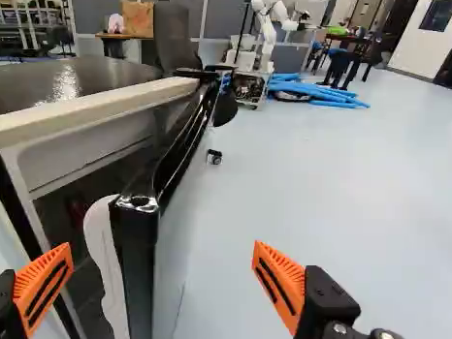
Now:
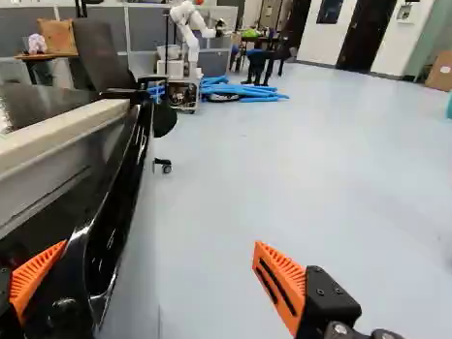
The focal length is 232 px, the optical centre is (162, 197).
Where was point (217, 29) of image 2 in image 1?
[300, 22]
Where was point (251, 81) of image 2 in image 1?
[328, 83]
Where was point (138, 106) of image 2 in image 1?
[206, 86]
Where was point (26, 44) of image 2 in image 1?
[106, 22]
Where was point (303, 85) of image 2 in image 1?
[389, 95]
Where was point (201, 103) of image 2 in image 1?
[266, 99]
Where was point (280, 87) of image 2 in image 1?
[361, 94]
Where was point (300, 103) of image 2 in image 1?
[380, 114]
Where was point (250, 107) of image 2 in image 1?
[321, 110]
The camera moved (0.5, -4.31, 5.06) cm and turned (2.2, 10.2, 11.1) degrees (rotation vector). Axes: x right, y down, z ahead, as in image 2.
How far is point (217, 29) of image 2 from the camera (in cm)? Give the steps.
Match in image 1: (300, 22)
Lens distortion: small
Without the rotation = (300, 22) rotated by (-2.2, -10.2, -11.1) degrees = (216, 30)
Shift in x = 216 - 217 = -1 px, too small to triangulate
Estimated depth: about 263.9 cm
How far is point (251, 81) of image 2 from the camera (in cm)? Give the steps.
Match in image 1: (328, 83)
Lens distortion: small
Without the rotation = (328, 83) rotated by (-2.2, -10.2, -11.1) degrees = (249, 81)
Shift in x = 249 - 251 = -2 px, too small to triangulate
Estimated depth: about 405.9 cm
